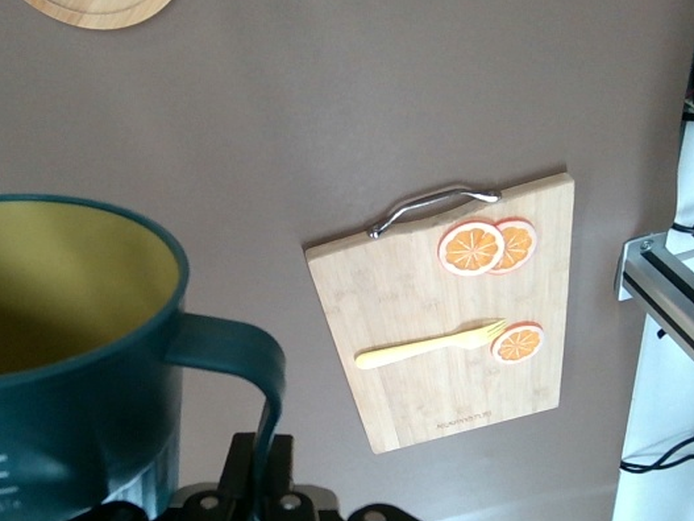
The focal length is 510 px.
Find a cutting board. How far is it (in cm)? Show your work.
Position in the image: (385, 289)
Endpoints: (339, 355), (567, 287)
Apparent size = √((567 - 339)² + (355 - 287)²) = 238 px
Real size ≈ 23.8 cm
Distance from the camera = focal length · real size / apparent size = 510 · 23.8 / 238 = 51.0 cm
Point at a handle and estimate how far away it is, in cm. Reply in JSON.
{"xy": [208, 343], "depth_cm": 11.7}
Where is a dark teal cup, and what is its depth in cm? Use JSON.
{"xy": [33, 337], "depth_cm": 17.2}
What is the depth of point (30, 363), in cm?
17.4
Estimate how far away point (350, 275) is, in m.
0.47
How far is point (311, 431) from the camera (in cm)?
63.9
